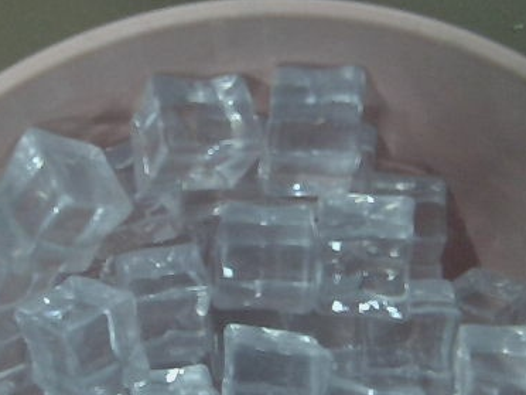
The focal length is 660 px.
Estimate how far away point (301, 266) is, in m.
0.155
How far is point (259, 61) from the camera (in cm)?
13.9
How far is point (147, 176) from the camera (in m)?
0.147
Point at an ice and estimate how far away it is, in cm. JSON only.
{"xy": [78, 327], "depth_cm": 15.4}
